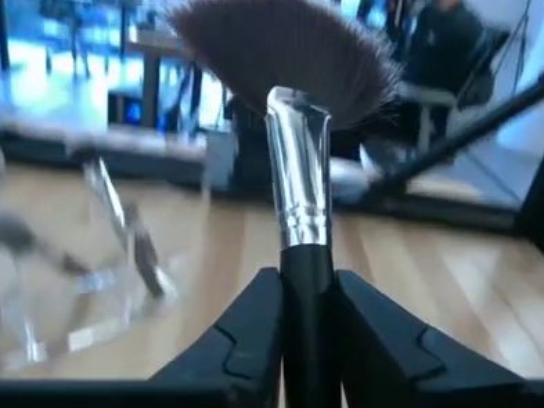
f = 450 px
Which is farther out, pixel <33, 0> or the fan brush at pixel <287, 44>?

pixel <33, 0>

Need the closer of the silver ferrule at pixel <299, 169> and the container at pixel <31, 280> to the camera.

the silver ferrule

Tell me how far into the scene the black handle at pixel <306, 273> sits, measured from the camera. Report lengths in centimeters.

9.8 centimeters

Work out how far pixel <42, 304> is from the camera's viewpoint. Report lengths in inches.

13.2 inches

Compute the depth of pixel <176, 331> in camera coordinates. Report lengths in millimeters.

335 millimeters

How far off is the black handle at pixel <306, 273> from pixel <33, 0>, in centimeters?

421.7 centimeters

